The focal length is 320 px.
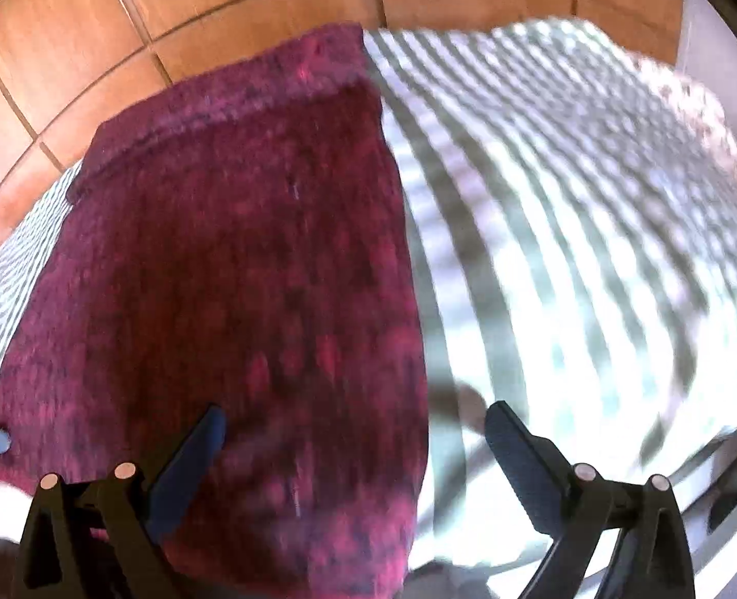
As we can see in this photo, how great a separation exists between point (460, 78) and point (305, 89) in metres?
0.175

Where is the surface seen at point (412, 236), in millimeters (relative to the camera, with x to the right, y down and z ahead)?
(23, -33, 162)

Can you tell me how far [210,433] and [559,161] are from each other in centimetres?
26.5

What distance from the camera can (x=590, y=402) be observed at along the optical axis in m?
0.113

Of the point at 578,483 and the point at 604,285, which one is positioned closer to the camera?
the point at 578,483

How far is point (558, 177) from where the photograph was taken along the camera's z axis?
17.4 centimetres

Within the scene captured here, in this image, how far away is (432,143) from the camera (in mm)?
197

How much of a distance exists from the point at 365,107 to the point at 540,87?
22.8cm

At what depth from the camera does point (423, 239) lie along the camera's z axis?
15.9cm

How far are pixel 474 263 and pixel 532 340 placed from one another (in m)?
0.046

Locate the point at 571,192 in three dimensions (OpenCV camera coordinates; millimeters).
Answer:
(133, -70, 166)

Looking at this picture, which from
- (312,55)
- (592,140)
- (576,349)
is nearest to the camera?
(576,349)

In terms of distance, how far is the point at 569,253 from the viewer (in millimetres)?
144

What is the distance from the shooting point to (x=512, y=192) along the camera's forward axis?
0.161 m

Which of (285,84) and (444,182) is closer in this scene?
(444,182)

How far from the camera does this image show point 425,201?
0.562 ft

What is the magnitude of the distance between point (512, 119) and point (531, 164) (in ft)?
0.273

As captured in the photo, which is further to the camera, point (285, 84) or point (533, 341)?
point (285, 84)

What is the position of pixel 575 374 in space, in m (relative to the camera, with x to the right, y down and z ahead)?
(0.096, 0.033, 0.120)

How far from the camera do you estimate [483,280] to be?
0.142 metres

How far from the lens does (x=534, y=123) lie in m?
0.225

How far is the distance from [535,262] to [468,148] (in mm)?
96

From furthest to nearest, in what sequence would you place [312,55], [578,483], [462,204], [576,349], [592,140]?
[312,55] > [592,140] > [462,204] > [576,349] > [578,483]
